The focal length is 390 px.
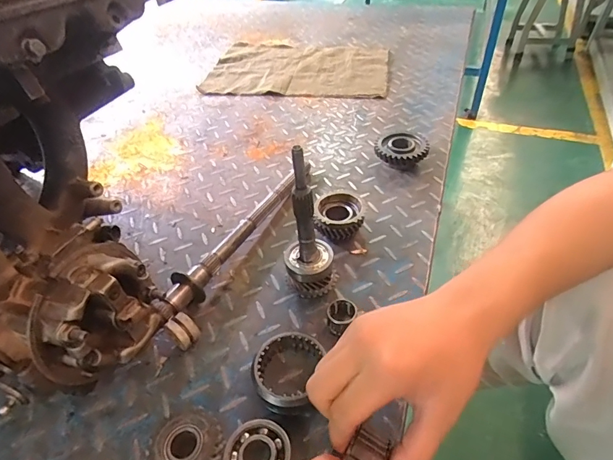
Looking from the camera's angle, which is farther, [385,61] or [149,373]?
[385,61]

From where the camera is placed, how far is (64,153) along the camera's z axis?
40.5 cm

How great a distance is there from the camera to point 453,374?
24.0cm

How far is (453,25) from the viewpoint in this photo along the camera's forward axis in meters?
0.947

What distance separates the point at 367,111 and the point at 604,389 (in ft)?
1.801

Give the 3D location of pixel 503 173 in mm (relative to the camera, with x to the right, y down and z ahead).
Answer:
(820, -236, 1628)

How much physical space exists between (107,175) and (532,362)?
25.08 inches

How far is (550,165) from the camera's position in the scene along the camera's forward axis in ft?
5.399

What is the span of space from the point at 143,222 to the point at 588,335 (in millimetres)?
520

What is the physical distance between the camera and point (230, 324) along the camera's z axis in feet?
1.352

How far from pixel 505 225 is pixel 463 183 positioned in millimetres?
273

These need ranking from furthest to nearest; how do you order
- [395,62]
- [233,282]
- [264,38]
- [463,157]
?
1. [463,157]
2. [264,38]
3. [395,62]
4. [233,282]

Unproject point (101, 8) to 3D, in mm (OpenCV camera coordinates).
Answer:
(-163, -176, 311)

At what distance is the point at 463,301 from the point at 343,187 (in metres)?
0.325

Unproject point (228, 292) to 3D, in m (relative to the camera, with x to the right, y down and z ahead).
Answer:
(-0.089, 0.071, 0.443)

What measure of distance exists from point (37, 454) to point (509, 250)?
0.423 m

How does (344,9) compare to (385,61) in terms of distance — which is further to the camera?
(344,9)

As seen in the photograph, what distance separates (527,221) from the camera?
0.347m

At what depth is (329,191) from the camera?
0.569 m

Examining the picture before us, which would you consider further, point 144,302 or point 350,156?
point 350,156

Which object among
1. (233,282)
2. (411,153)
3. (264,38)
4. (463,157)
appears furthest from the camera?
(463,157)

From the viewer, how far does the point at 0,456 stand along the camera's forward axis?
326mm

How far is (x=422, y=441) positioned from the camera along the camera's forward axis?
0.239 meters
